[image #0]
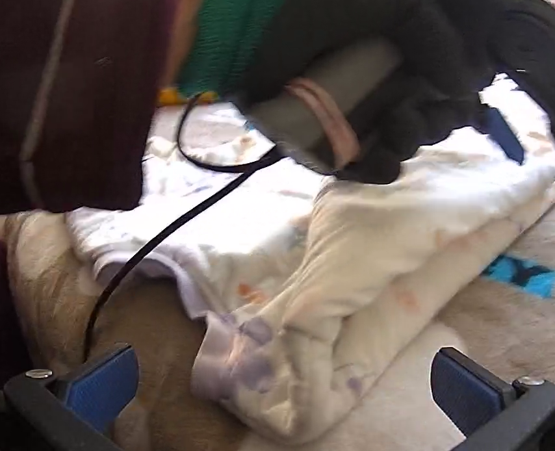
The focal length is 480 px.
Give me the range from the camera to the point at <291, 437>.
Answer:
156 mm.
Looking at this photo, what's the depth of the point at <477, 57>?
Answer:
220 mm.
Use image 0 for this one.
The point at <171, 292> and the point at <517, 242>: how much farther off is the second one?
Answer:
37 mm.
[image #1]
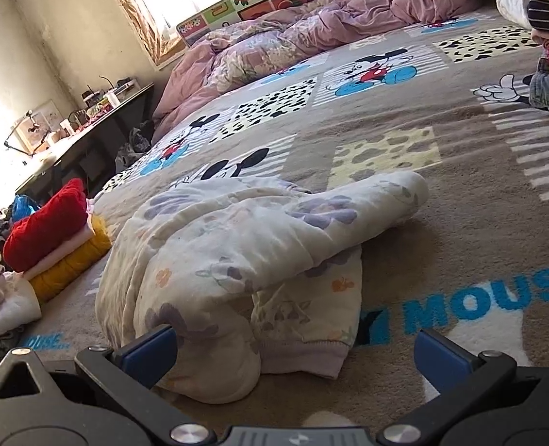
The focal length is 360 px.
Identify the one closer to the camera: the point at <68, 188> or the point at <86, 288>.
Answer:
The point at <86, 288>.
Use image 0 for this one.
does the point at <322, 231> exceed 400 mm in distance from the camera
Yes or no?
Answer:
No.
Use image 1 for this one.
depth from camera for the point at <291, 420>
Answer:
213 mm.
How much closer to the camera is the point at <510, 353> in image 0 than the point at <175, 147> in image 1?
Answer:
830 mm.
